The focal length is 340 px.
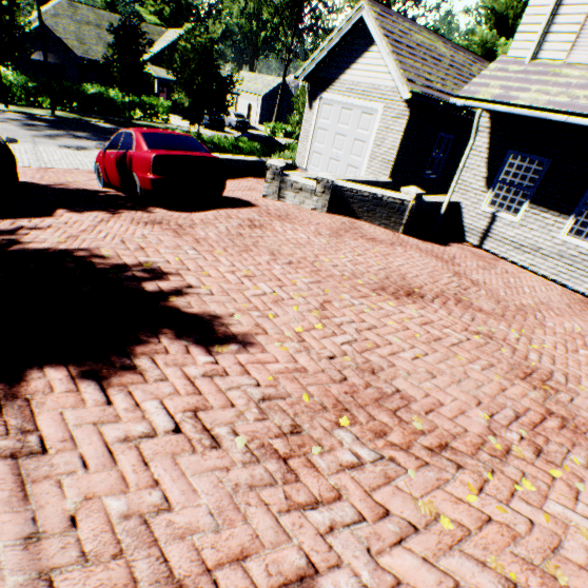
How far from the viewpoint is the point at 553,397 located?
4.21m

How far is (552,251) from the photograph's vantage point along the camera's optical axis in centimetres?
833

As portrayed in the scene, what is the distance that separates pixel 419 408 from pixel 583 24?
920 centimetres

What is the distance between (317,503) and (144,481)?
1.22 m

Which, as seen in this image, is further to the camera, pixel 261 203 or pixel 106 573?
pixel 261 203

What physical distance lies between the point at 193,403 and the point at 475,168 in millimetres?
9833

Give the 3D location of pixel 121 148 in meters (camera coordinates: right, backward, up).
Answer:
(-4.10, -7.98, 3.48)

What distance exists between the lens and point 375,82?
37.4 feet

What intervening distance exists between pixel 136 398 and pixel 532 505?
3435 mm

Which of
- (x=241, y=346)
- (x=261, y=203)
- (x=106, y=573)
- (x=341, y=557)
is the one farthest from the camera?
(x=261, y=203)

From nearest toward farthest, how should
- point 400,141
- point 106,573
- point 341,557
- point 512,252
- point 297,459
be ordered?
point 106,573 < point 341,557 < point 297,459 < point 512,252 < point 400,141

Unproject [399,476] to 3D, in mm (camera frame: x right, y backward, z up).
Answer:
(856, -2745, -1474)

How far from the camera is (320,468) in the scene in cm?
267

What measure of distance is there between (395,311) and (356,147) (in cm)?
946

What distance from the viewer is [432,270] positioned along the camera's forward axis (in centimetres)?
706

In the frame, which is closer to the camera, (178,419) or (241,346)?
(178,419)

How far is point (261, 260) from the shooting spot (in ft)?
18.5

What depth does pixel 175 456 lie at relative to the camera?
99.5 inches

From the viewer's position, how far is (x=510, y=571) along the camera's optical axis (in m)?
2.33

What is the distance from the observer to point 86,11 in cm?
3260

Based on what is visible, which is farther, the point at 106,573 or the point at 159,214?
the point at 159,214

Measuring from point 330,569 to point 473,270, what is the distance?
734 cm

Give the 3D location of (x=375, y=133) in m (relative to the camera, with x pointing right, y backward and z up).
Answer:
(2.86, -11.73, 5.64)
